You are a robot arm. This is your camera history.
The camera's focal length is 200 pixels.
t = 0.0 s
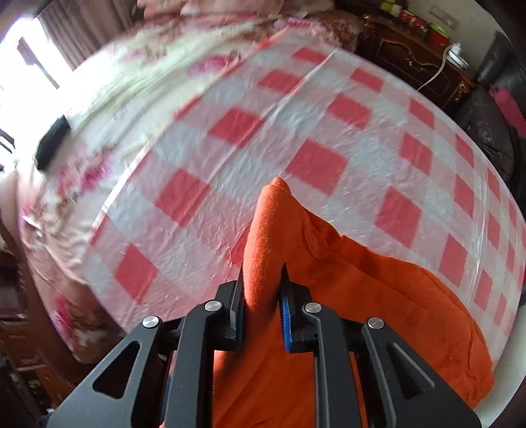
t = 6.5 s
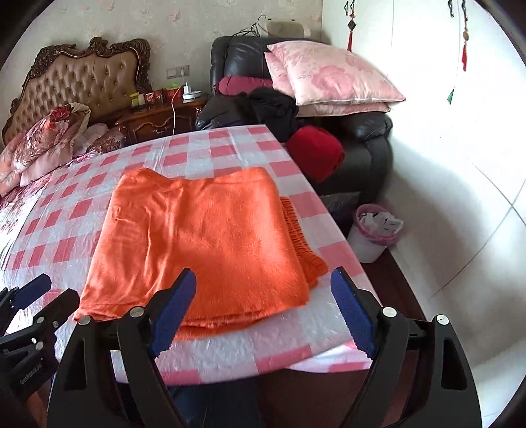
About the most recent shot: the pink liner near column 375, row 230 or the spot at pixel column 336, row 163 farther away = The pink liner near column 375, row 230.
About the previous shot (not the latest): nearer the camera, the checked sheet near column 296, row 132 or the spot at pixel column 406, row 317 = The spot at pixel column 406, row 317.
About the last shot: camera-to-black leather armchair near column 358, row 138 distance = 80.3 centimetres.
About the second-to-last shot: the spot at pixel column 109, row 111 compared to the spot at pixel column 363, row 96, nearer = The spot at pixel column 363, row 96.
